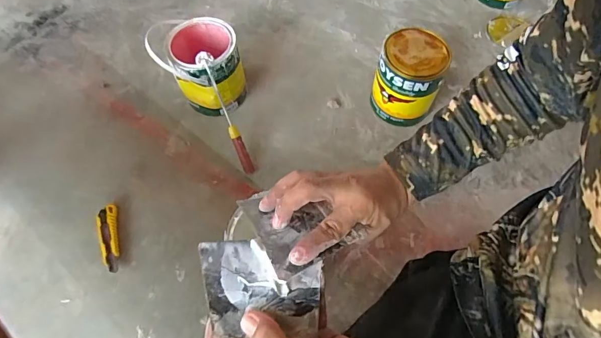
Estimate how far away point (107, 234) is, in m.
0.839
